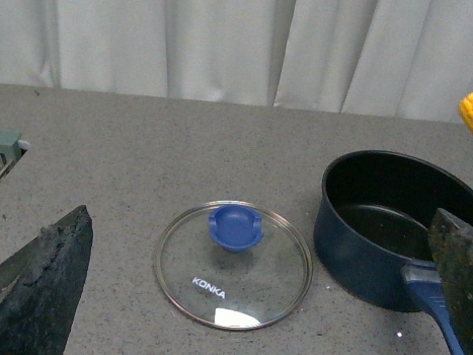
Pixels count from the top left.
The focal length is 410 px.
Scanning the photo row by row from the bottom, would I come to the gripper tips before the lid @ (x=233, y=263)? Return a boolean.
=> false
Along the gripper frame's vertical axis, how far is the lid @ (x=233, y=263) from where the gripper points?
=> 0.261 meters down
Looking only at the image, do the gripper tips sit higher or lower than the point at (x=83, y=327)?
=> higher
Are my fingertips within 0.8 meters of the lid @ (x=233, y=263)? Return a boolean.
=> true
